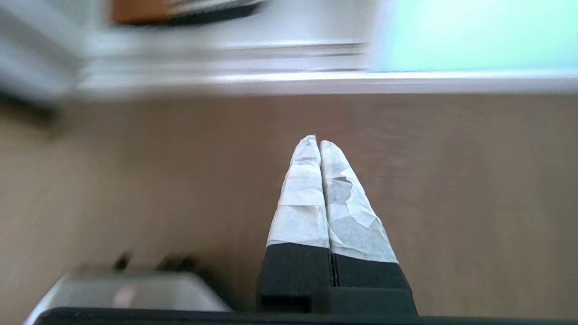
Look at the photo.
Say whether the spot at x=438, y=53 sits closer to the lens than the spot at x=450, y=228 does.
yes
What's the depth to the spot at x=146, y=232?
774 mm
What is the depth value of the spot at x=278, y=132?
783 mm
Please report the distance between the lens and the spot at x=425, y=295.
693 mm
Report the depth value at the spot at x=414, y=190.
728 mm
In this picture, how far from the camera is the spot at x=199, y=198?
774 mm
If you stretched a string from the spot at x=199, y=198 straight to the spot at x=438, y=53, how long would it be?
659 mm
